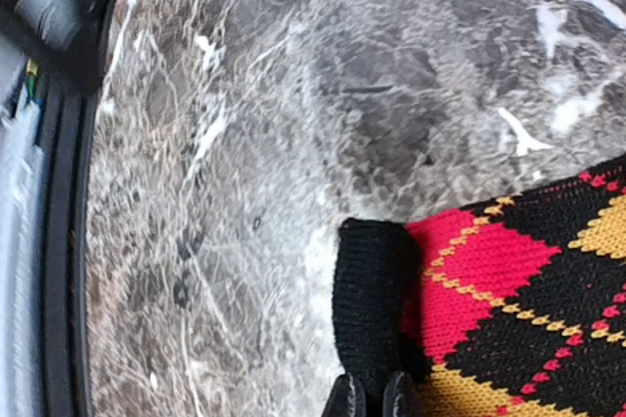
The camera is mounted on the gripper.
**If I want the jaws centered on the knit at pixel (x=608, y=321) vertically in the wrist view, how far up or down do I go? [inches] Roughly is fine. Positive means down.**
-1

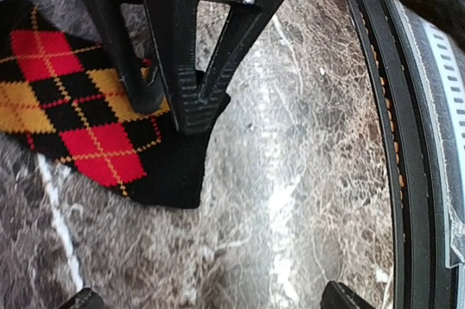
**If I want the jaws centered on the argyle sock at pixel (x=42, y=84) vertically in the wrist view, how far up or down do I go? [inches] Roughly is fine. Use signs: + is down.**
-2

